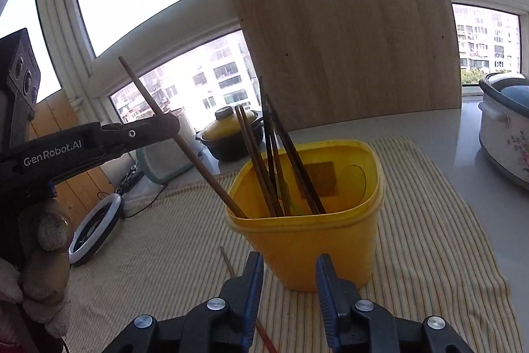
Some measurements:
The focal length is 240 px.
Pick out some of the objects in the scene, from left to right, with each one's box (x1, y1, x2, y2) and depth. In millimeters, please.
white ring light: [69, 193, 122, 265]; 432 mm
white plastic container: [135, 108, 202, 184]; 585 mm
yellow plastic bucket: [226, 140, 385, 291]; 277 mm

